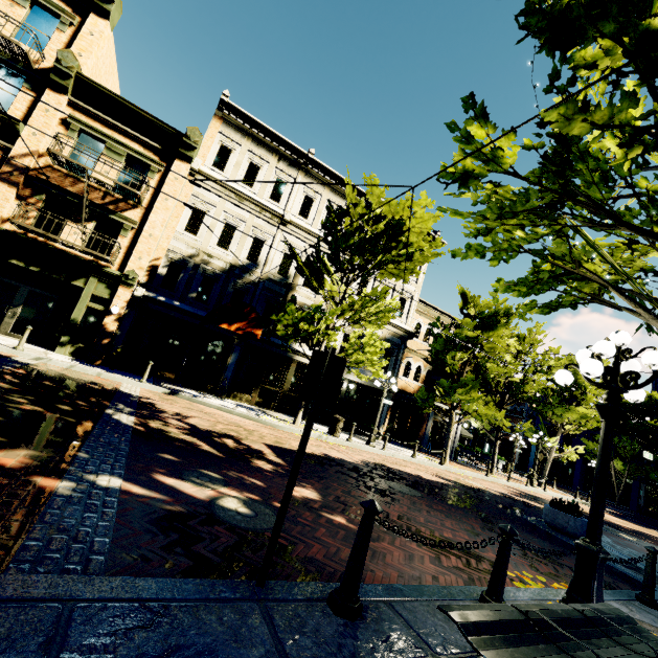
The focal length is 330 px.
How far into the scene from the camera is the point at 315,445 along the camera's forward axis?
1208cm

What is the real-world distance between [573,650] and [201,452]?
6.05 m

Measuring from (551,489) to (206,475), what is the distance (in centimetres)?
3039

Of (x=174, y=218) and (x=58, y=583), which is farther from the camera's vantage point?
(x=174, y=218)

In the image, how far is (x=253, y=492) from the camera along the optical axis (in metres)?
5.34

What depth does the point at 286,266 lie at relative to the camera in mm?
18803

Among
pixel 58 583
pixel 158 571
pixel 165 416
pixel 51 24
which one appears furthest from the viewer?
pixel 51 24

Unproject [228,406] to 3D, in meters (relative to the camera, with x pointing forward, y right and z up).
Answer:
(14.17, -4.26, -3.26)

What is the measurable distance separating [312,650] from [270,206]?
18294 mm

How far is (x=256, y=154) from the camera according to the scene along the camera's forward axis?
59.1 feet

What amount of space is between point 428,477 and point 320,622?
11497mm

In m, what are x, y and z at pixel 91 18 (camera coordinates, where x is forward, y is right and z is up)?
(14.13, -10.10, 13.22)

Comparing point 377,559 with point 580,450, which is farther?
point 580,450

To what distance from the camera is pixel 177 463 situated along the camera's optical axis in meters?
5.52

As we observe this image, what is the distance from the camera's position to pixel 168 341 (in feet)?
56.1

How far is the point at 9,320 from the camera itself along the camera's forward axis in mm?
13454

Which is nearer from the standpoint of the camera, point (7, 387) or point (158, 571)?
point (158, 571)

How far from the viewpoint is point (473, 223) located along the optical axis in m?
6.22

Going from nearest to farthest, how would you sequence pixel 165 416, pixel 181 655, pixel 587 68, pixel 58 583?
1. pixel 181 655
2. pixel 58 583
3. pixel 587 68
4. pixel 165 416

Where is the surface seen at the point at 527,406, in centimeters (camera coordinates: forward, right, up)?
(4462, 2639, -1025)

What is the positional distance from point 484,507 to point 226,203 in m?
17.1

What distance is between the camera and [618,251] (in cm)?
754

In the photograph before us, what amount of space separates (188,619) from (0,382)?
7849 millimetres
